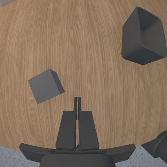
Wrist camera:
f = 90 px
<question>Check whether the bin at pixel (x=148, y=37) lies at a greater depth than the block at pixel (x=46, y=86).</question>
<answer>Yes.</answer>
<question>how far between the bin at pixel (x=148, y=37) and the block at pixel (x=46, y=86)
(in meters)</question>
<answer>0.236 meters.</answer>
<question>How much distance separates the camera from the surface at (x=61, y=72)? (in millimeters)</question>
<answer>174 millimeters.</answer>
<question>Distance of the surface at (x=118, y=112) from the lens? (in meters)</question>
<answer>0.176 meters.</answer>
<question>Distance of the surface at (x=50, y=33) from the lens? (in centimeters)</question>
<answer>17.5 centimeters.</answer>
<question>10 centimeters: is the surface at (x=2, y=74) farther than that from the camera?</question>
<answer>Yes.</answer>
